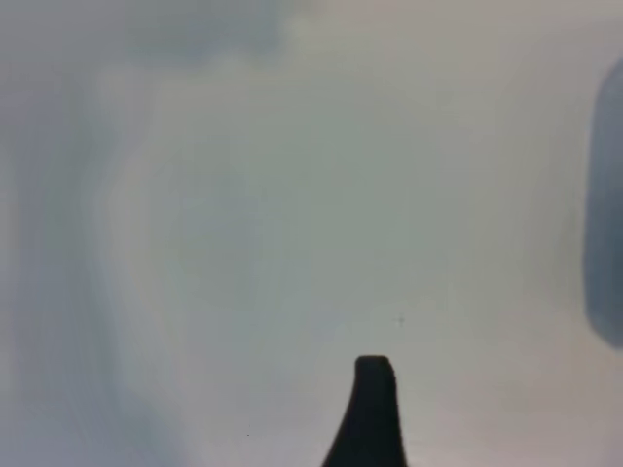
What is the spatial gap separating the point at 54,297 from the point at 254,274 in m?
0.13

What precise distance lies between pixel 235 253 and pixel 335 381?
4.54 inches

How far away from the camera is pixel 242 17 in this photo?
35.5 cm

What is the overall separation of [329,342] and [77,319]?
172 millimetres

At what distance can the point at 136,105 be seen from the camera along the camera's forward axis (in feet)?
1.13

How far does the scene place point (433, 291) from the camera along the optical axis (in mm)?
363

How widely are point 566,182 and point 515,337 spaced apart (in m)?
0.12

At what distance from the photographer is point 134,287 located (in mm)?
345

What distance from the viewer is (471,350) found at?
0.37 metres

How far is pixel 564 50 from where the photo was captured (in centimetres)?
38.4

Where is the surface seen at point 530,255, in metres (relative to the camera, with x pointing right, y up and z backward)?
(0.157, -0.026, -0.373)

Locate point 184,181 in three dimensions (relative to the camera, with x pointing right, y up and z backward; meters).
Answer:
(-0.092, 0.027, -0.347)

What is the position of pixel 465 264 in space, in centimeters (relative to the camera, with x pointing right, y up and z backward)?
(10.7, -3.2, -36.6)

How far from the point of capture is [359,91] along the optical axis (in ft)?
1.19

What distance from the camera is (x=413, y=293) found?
36.2cm

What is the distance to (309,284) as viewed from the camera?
355mm

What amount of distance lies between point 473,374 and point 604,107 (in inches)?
8.87

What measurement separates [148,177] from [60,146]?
2.40 inches
